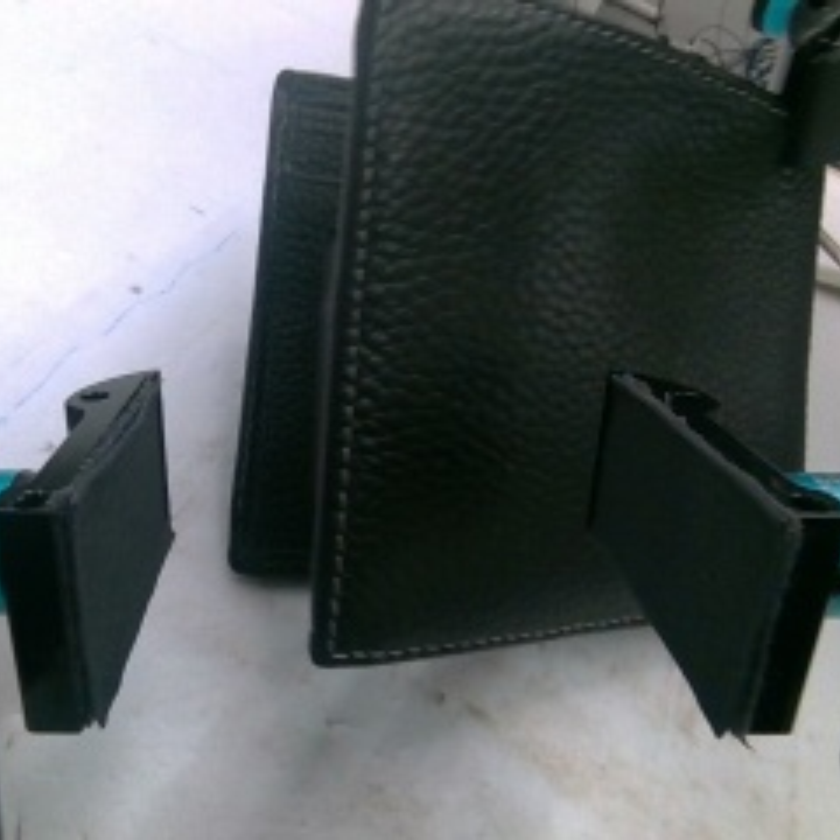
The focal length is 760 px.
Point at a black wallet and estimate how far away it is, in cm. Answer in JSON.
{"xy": [544, 215], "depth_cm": 11.6}
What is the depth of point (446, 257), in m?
0.109
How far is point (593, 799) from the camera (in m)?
0.125
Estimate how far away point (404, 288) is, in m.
0.107
